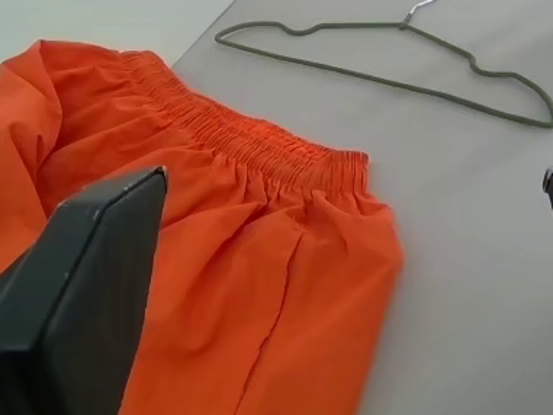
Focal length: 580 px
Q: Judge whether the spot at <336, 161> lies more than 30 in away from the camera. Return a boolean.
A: False
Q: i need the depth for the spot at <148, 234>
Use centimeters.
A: About 9.6 cm.
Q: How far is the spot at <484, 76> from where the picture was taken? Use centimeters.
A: About 41.2 cm.
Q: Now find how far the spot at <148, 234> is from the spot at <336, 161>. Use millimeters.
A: About 251 mm.
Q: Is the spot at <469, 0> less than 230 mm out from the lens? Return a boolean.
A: False
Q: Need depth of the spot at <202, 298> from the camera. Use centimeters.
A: About 28.7 cm.
